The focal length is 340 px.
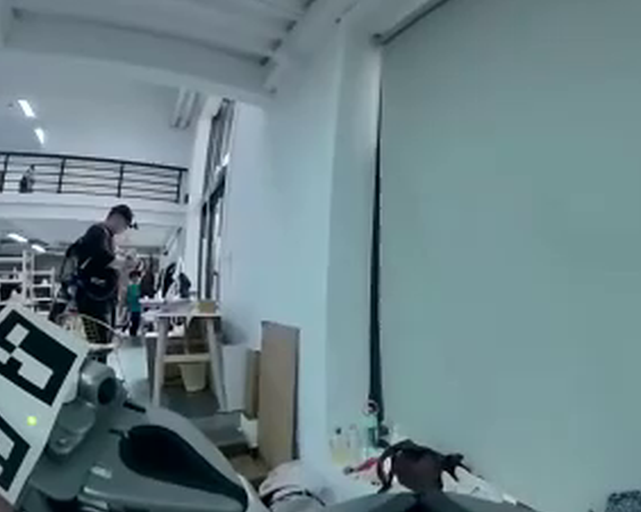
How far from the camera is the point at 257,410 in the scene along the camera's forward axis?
2.318 meters

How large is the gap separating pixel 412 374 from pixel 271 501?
77.8cm

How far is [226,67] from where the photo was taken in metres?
2.534

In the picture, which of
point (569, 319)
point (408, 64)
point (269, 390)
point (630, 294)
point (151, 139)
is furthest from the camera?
point (151, 139)

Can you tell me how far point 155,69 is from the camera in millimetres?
2340

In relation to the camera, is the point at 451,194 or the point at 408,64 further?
the point at 408,64

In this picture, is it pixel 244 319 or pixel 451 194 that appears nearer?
pixel 451 194

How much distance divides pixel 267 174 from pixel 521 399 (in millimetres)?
2176

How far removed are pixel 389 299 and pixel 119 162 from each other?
7.277m

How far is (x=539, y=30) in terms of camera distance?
948 mm

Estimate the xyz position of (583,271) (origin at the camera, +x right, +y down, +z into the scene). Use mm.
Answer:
(694, 16, 754)

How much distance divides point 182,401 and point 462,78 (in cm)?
294.6

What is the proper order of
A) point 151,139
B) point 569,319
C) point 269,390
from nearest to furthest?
1. point 569,319
2. point 269,390
3. point 151,139

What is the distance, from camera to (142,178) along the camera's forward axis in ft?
23.420

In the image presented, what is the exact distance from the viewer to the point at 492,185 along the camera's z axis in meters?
1.082

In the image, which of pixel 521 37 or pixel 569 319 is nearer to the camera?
pixel 569 319

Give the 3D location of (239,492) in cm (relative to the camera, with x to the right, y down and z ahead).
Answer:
(-6.4, 15.5, 20.6)

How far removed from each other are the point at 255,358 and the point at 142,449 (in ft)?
7.697

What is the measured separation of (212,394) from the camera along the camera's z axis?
114.74 inches

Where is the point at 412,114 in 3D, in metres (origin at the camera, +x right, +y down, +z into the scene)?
(0.386, -0.650, 1.520)

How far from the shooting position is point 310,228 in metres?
1.801

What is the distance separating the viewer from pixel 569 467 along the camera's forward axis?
0.675 metres

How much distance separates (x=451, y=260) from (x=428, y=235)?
171 mm
